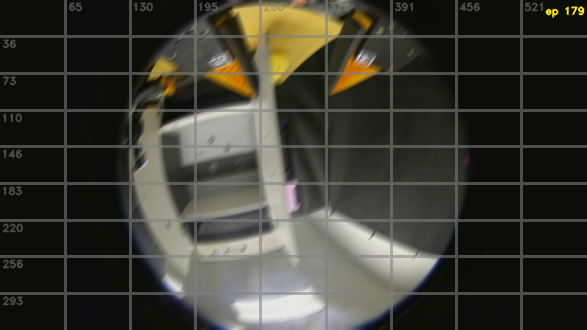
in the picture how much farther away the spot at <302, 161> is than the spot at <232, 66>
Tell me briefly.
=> Something like 982 mm.
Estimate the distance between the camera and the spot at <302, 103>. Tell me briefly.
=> About 945 mm.
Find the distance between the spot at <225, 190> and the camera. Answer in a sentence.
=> It's about 720 mm away.
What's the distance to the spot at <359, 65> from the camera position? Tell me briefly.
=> 84 mm or so.
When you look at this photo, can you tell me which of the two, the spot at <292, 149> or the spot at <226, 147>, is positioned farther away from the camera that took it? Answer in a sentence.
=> The more distant is the spot at <292, 149>.
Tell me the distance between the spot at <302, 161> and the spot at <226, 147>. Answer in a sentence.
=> I get 559 mm.
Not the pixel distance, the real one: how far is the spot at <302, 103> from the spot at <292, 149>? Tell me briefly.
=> About 369 mm.
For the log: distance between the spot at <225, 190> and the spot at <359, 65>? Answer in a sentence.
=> I get 808 mm.
